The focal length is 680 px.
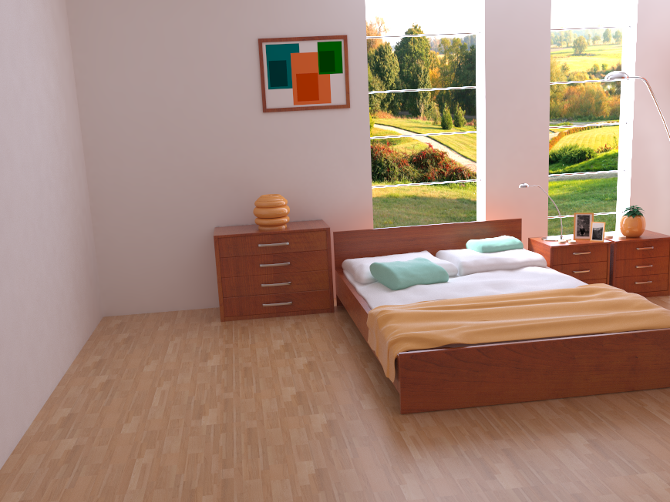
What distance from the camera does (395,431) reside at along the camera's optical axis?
2.99 meters

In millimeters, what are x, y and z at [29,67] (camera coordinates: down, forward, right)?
(-1000, 3685, -1661)

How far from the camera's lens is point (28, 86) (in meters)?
3.64

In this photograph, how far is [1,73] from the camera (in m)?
3.21

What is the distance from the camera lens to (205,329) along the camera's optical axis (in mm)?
4652

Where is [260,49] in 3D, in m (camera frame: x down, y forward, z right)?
(-1.44, 4.91, -0.54)

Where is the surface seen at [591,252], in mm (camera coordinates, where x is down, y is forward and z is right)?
(15, 4821, 1785)

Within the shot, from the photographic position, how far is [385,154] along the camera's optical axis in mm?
7307

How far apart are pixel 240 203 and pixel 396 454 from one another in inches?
109

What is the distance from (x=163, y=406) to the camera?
3.37m

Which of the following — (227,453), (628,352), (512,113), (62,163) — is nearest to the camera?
(227,453)

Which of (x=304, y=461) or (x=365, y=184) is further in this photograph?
(x=365, y=184)

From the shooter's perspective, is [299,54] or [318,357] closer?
[318,357]

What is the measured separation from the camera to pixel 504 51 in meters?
5.19

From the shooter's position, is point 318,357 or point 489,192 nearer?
point 318,357

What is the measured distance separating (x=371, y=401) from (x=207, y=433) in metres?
0.80

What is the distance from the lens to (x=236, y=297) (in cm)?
480

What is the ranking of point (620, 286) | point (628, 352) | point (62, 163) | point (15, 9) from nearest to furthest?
point (628, 352) < point (15, 9) < point (62, 163) < point (620, 286)

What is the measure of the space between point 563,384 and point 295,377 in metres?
1.36

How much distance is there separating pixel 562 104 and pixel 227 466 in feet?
19.1

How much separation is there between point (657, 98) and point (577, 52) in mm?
1884

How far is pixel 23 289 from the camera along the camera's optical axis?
3.28 m

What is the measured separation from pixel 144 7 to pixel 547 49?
2.97m
